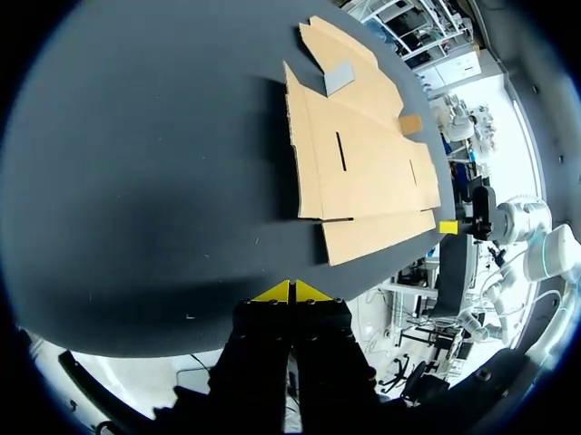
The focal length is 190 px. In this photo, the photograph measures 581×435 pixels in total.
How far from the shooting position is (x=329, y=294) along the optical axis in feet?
0.538

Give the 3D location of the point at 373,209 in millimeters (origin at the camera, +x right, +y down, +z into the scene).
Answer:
(91, -3, 201)

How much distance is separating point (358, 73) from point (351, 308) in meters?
1.455

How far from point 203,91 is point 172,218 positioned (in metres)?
0.101

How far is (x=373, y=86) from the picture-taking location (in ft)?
0.842

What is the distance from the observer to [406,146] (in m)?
0.283

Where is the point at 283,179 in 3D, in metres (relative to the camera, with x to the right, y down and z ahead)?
(-0.007, -0.026, 0.148)

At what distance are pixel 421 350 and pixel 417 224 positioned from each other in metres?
4.009

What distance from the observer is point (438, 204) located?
0.300 m

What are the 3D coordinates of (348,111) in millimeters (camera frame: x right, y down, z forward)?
(67, -123, 202)

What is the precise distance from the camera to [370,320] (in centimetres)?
140.0

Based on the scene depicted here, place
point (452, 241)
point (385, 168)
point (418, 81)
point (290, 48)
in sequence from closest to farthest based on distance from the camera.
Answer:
point (290, 48) < point (385, 168) < point (418, 81) < point (452, 241)

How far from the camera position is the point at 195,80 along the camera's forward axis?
0.371ft

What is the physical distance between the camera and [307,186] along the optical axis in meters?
0.129

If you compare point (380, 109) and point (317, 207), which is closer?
point (317, 207)

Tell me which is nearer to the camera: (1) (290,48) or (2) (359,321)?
(1) (290,48)

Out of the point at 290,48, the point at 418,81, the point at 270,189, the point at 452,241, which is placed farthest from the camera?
the point at 452,241

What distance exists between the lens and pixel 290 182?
151 mm

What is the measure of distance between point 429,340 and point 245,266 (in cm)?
240.1

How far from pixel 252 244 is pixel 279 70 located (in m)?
0.171

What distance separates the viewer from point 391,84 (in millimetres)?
307

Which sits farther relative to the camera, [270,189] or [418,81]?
[418,81]

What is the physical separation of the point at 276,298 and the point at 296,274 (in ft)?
0.219
